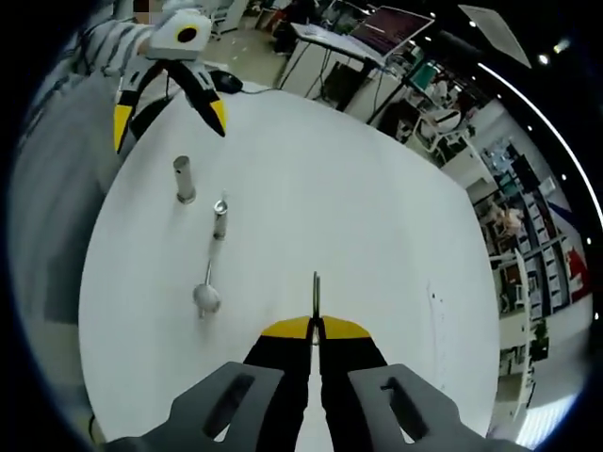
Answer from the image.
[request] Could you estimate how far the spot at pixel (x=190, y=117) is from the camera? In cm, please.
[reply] 27.3 cm
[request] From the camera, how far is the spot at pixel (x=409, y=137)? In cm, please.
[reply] 203.1 cm
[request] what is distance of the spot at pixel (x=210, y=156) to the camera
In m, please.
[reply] 0.259 m
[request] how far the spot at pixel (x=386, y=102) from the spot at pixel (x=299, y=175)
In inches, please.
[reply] 69.5 in
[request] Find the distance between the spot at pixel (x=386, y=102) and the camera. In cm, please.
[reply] 148.5 cm
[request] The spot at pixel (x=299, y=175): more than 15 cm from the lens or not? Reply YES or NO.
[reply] YES
